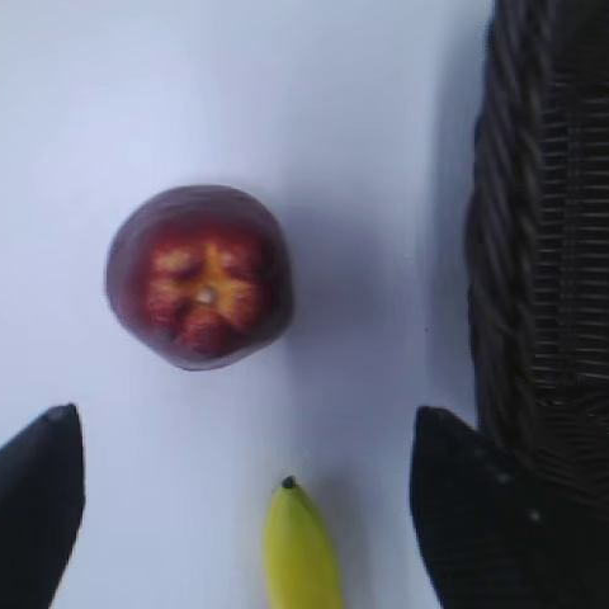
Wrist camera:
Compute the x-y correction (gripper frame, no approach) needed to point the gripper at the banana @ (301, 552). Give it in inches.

right 0.9 inches, then down 4.5 inches

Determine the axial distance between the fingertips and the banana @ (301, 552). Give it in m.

0.095 metres

